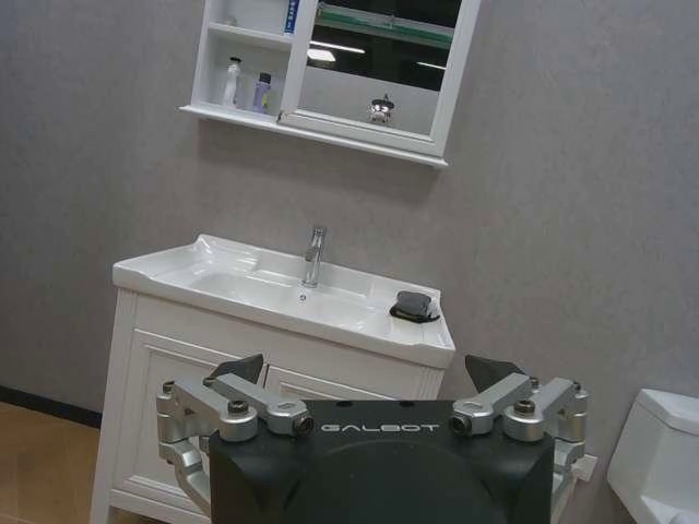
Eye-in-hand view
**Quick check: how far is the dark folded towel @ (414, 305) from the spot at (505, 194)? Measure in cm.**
44 centimetres

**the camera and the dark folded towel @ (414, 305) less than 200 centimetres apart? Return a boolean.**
true

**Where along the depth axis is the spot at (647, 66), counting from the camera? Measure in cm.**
118 centimetres

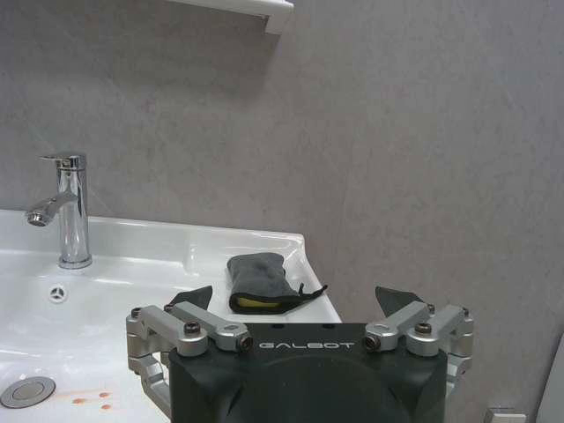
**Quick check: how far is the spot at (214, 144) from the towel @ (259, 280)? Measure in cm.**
28 centimetres

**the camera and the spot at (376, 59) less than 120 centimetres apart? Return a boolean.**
true

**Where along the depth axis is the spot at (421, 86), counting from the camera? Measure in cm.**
67 centimetres

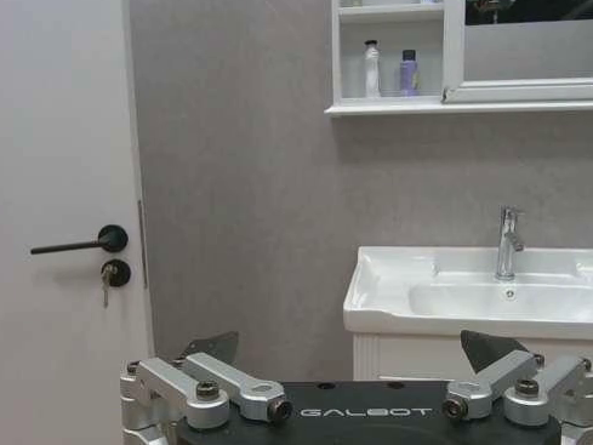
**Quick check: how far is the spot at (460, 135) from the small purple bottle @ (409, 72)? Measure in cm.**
22 centimetres

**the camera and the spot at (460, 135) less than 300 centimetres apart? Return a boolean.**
true

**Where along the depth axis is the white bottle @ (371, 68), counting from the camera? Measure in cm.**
123 centimetres

